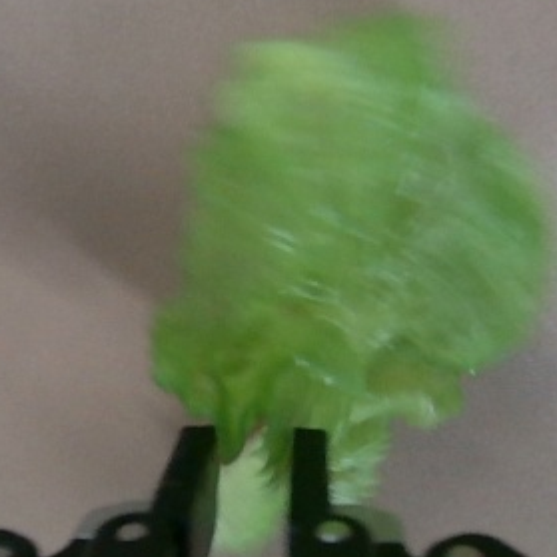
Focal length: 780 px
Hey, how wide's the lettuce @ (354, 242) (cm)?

~10.6 centimeters

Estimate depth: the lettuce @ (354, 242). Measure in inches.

~6.9 inches

